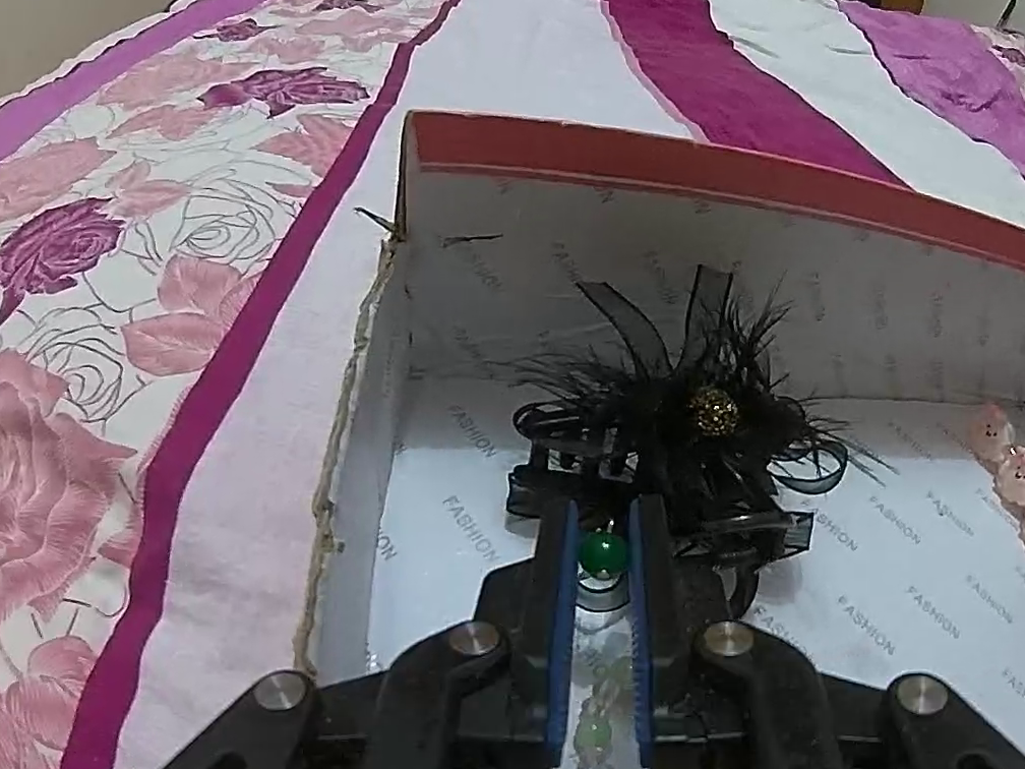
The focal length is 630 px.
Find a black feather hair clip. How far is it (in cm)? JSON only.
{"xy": [702, 429], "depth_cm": 14.8}
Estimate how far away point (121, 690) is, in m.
0.099
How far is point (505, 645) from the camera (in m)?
0.075
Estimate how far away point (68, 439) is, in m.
0.137
